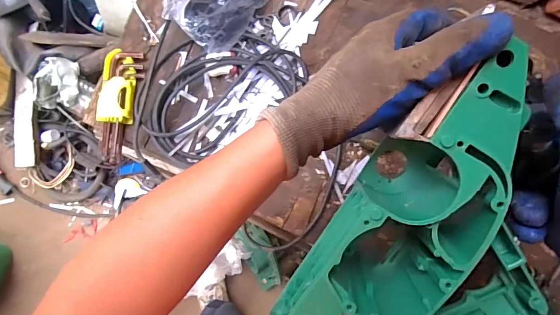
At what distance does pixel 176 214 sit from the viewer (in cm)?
25.0

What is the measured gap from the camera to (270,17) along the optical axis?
0.60m

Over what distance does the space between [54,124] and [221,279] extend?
2.646 ft

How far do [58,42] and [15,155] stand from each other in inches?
17.99

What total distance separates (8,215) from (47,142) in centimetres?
33.8

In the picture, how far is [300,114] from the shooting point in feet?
0.82

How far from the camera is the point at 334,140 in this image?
261 millimetres

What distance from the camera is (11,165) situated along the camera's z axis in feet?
4.07

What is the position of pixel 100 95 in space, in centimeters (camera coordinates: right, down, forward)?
(-27.3, -9.4, 52.0)

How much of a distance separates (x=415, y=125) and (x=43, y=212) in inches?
55.10

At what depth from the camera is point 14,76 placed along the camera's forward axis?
1.17 m

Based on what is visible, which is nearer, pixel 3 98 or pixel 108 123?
pixel 108 123

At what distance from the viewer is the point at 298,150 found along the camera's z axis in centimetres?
25.3

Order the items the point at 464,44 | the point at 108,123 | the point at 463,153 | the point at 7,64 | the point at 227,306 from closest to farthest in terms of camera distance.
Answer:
the point at 464,44
the point at 463,153
the point at 108,123
the point at 227,306
the point at 7,64

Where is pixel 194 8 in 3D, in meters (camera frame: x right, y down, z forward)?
(-0.129, -0.222, 0.532)

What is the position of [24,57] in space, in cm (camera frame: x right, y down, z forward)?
(-86.5, -34.0, 112.4)

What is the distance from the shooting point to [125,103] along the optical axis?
0.53 m

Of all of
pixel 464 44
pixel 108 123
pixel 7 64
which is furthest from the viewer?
pixel 7 64

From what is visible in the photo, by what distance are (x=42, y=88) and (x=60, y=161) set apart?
271mm

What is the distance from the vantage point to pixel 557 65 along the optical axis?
0.64 m

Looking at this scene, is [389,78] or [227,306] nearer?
[389,78]

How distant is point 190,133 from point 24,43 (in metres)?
0.98

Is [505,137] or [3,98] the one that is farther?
[3,98]
